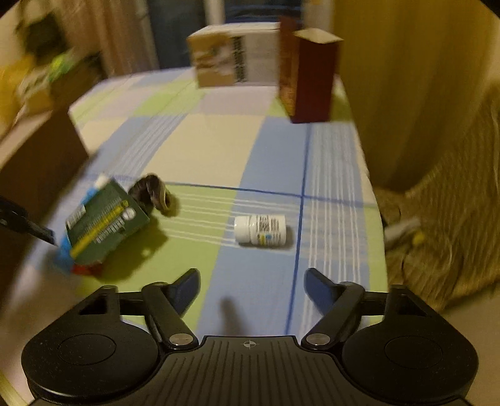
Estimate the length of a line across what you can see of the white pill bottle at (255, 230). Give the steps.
Actual size ~ 4.7 cm
Edges: (234, 230), (286, 231)
Size in pixels = sqrt((286 - 234)**2 + (231 - 230)**2) = 52 px
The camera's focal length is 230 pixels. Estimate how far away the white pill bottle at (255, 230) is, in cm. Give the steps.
Depth = focal length * actual size / size in pixels = 230 * 4.7 / 52 = 20.8 cm
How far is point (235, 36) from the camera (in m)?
0.329
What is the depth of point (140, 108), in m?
0.405
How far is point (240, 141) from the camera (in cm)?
30.7
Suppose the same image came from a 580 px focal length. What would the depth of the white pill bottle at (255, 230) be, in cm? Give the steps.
Depth = focal length * actual size / size in pixels = 580 * 4.7 / 52 = 52.4 cm
